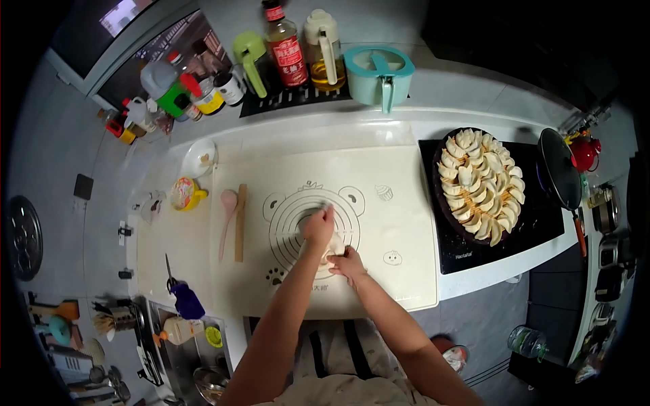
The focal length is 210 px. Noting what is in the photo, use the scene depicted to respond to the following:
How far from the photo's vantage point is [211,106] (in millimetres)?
529

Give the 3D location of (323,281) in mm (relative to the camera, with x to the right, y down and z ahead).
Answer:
(-5, 219, 565)

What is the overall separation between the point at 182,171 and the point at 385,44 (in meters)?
0.80

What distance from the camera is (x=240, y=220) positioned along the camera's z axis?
60.7 centimetres

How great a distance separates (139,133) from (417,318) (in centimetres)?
198.2

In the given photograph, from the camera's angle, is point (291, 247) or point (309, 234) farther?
point (291, 247)

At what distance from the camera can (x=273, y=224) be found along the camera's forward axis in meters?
0.62

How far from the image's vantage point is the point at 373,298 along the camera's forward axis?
0.40 metres

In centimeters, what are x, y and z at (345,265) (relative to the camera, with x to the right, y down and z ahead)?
(4.9, 14.5, 47.9)

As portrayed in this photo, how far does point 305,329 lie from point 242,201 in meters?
0.50

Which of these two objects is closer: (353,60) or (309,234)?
(353,60)

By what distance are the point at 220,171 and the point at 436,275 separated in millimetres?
788

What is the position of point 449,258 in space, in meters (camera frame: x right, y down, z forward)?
(0.370, 0.161, 0.525)

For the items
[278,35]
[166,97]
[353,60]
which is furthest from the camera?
[166,97]

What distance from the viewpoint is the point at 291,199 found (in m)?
0.63

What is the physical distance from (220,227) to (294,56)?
54.5cm

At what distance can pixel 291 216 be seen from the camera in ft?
2.02

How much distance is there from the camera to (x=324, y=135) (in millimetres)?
667

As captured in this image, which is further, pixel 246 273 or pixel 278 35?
pixel 246 273

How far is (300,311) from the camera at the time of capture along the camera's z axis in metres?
0.35

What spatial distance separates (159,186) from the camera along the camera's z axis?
0.70 metres

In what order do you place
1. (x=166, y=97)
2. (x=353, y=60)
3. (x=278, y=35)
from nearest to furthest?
(x=278, y=35) < (x=353, y=60) < (x=166, y=97)

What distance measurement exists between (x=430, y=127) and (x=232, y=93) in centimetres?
64.1
